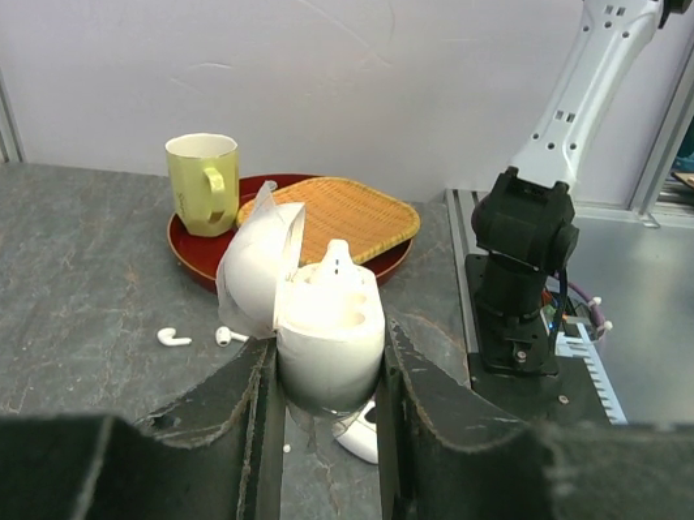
Question: Give me the depth of point (149, 149). [centimeters] Tell me briefly.
Answer: In camera coordinates, point (149, 149) has a depth of 82.3 cm.

Question: For this image, determine the depth of point (64, 249). [centimeters] Answer in a sentence.
Answer: From where the picture was taken, point (64, 249) is about 60.5 cm away.

Question: Can you tell how far point (642, 325) is from the camera (centimeters)? Tell me briefly.
Answer: Point (642, 325) lies at roughly 55.2 cm from the camera.

Question: Find the depth of point (46, 142). [centimeters] Tell me briefly.
Answer: From the lens, point (46, 142) is about 83.6 cm away.

Question: What's the distance to point (423, 327) from the camera position (centimeters)? Answer in a sentence.
Answer: Relative to the camera, point (423, 327) sits at a depth of 52.8 cm.

Question: what is distance of point (659, 498) to the camera
[centimeters] Tell me briefly.
Answer: The camera's distance to point (659, 498) comes out to 3.1 cm.

Question: Report the depth value at point (562, 216). [centimeters] Tell me briefly.
Answer: Point (562, 216) sits 44.5 cm from the camera.

Question: Using depth, how far is point (149, 149) from point (642, 325) (centimeters)? Tell me briefly.
Answer: Between point (149, 149) and point (642, 325), the distance is 73.9 cm.

